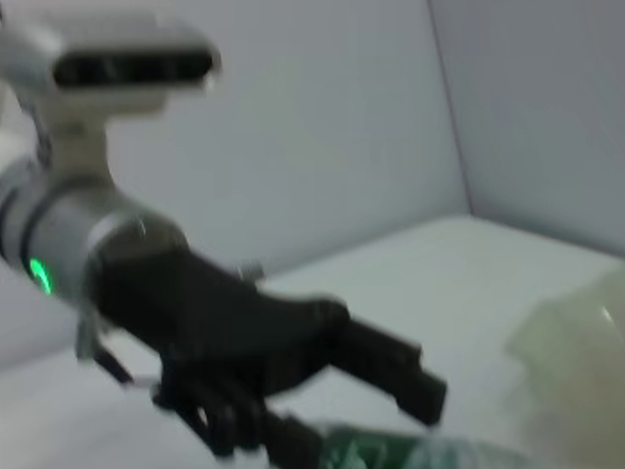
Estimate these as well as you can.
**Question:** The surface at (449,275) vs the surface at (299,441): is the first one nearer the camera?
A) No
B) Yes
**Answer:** A)

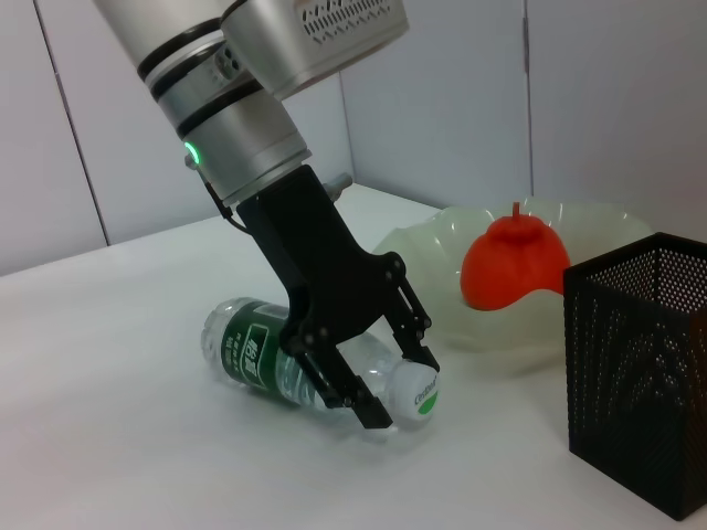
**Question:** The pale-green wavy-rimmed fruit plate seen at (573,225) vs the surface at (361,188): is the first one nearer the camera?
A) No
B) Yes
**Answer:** B)

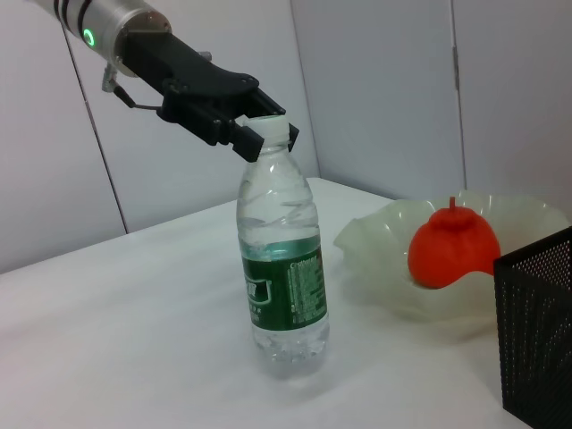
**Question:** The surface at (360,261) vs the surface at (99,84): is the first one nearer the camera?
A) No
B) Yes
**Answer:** B)

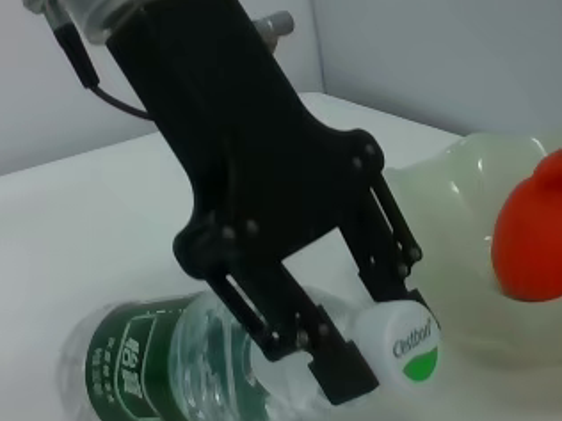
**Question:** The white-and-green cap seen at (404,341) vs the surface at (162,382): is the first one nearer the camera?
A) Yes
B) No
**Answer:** A)

